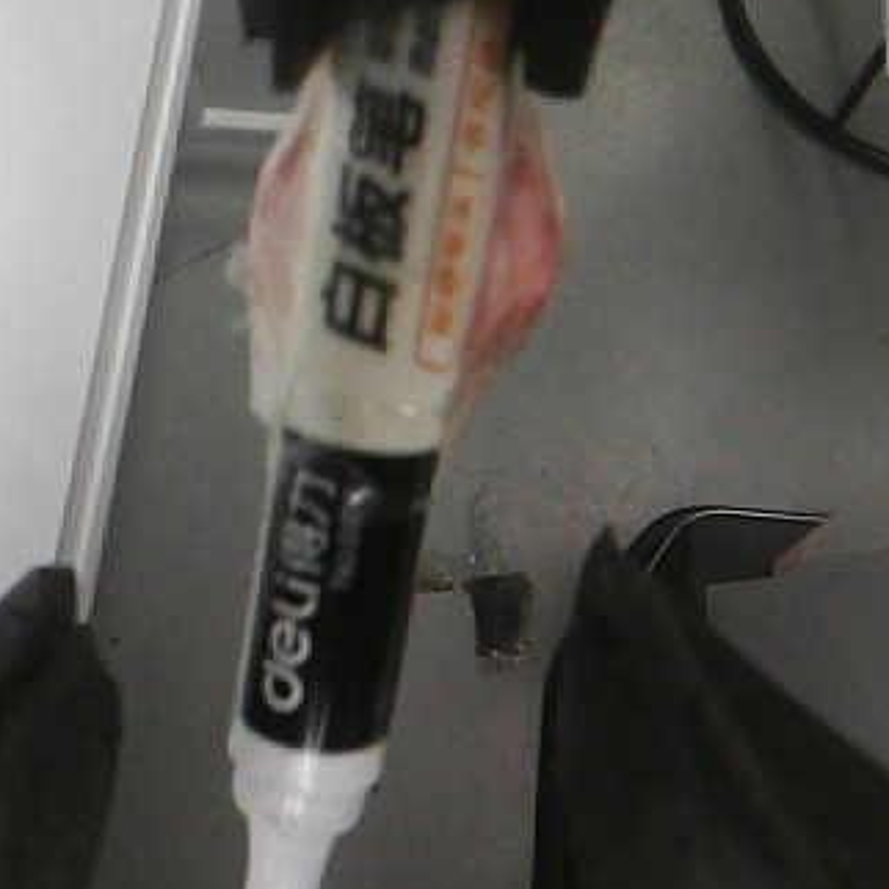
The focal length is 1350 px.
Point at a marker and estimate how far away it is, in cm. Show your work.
Location: (357, 360)
Endpoints: (249, 835), (416, 10)
Size in the image = √((416 - 249)² + (835 - 10)²) = 842 px
True size ≈ 7.7 cm
Depth = focal length · true size / size in the image = 1350 · 7.7 / 842 = 12.3 cm
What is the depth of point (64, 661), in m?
0.11
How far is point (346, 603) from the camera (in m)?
0.12
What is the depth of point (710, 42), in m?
1.34
